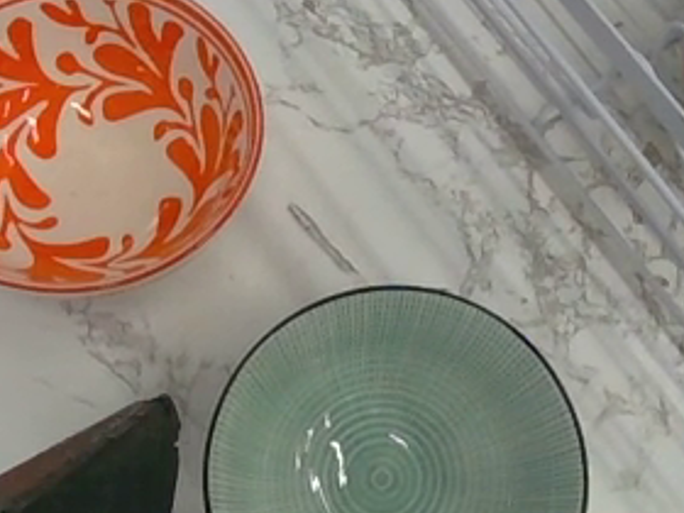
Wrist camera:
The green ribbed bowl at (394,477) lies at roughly 0.319 m from the camera.
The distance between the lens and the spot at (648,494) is 0.337 m.
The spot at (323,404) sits 0.317 m from the camera.
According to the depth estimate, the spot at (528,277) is 0.366 m from the camera.
